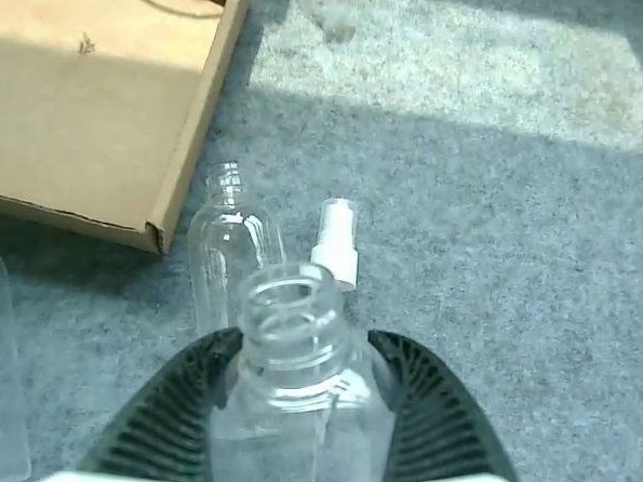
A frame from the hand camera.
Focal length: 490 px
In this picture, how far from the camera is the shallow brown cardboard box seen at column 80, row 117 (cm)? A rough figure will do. 23 cm
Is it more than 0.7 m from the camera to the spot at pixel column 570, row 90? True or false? false
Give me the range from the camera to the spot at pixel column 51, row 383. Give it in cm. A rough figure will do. 20 cm
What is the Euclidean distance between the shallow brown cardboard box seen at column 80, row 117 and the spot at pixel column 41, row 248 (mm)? 65 mm
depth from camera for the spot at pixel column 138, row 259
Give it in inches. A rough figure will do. 9 in
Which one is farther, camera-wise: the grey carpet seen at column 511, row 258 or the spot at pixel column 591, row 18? the spot at pixel column 591, row 18
